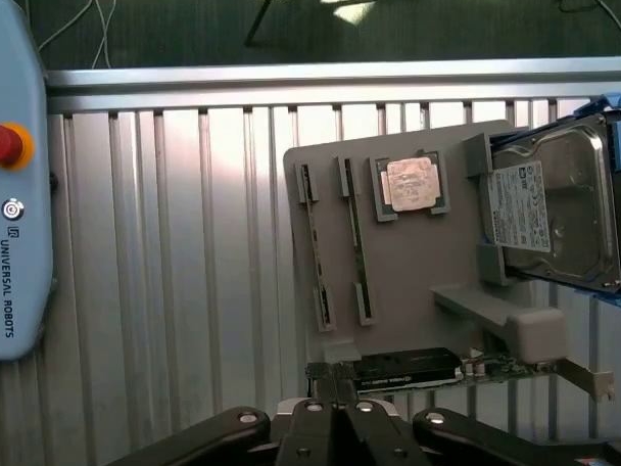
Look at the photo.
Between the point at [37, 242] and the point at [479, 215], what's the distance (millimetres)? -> 376 millimetres
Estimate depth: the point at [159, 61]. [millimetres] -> 1166 millimetres
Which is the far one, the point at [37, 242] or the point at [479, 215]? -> The point at [479, 215]
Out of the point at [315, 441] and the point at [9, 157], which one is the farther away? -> The point at [9, 157]
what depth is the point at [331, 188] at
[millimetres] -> 356 millimetres
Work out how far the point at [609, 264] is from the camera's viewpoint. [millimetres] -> 226 millimetres
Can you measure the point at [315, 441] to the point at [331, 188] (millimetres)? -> 286 millimetres
